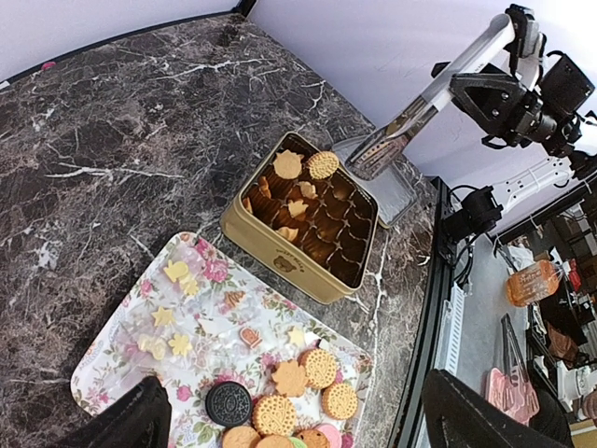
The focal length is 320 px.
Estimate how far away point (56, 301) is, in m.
0.236
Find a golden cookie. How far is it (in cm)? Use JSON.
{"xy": [318, 361], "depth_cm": 34.3}
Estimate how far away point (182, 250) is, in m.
0.324
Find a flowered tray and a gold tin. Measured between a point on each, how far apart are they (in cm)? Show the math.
Flowered tray: pixel (216, 301), depth ≈ 32.6 cm
Gold tin: pixel (324, 261), depth ≈ 38.5 cm
Offset in the image plane ≈ 12.3 cm
Depth offset = 38.5 - 32.6 = 5.9 cm
Straight-line distance = sqrt(offset in the image plane^2 + depth offset^2) = sqrt(12.3^2 + 5.9^2) = 13.6 cm
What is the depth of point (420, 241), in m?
0.613
